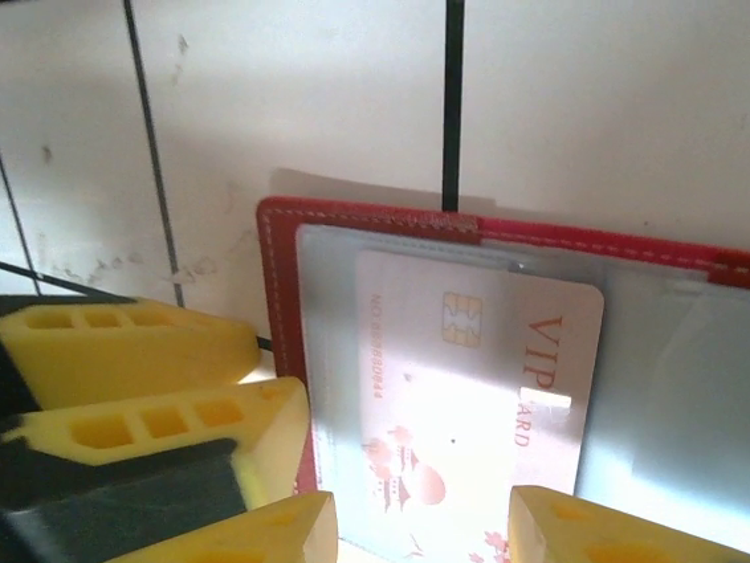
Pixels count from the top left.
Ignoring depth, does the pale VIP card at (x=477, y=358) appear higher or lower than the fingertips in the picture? higher
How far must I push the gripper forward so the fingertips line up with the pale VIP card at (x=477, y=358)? 0.029 metres
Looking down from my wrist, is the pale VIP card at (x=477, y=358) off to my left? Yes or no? no
